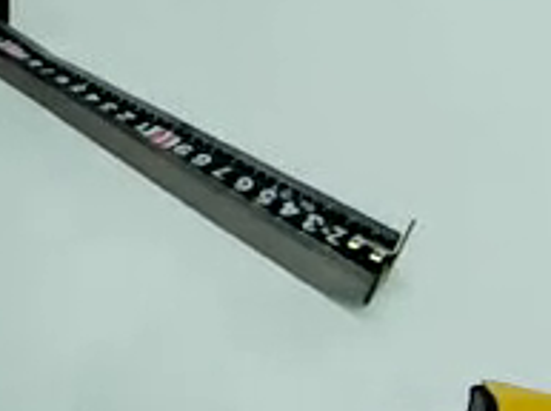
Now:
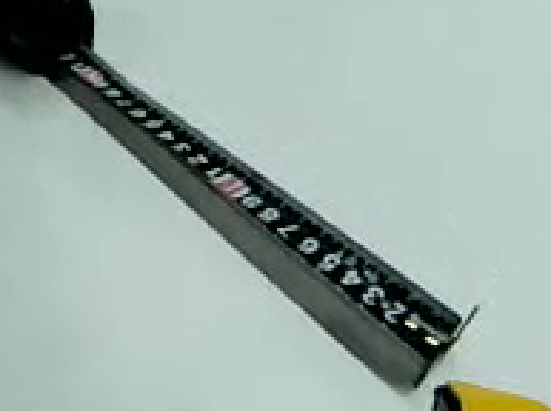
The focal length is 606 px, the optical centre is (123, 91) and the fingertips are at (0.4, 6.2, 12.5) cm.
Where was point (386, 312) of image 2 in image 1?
[328, 236]
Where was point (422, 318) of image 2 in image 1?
[364, 237]
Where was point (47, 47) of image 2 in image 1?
out of view
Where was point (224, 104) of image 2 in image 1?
[147, 67]
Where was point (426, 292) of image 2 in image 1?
[364, 215]
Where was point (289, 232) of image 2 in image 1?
[224, 173]
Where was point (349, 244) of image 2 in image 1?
[283, 178]
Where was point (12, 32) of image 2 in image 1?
out of view
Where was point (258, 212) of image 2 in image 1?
[191, 158]
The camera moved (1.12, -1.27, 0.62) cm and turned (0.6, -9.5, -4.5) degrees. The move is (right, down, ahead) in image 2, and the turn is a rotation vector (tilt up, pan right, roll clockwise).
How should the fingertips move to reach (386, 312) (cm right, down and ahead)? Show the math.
Match in image 1: (328, 236)
Lens distortion: too large to triangulate
Depth by eye ≈ 17.5 cm
Right of the camera ≈ 8.6 cm
Down from the camera ≈ 7.2 cm
Offset = (right, down, depth) - fingertips = (8.6, 7.2, 17.5) - (0.4, 6.2, 12.5) = (8.2, 1.0, 5.0) cm
Between the fingers? no
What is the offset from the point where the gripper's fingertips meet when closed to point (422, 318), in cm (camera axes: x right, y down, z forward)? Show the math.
Match in image 1: (364, 237)
Lens distortion: too large to triangulate
Depth by eye ≈ 17.0 cm
Right of the camera ≈ 9.7 cm
Down from the camera ≈ 7.4 cm
Offset = (right, down, depth) - fingertips = (9.7, 7.4, 17.0) - (0.4, 6.2, 12.5) = (9.3, 1.2, 4.5) cm
Between the fingers? no
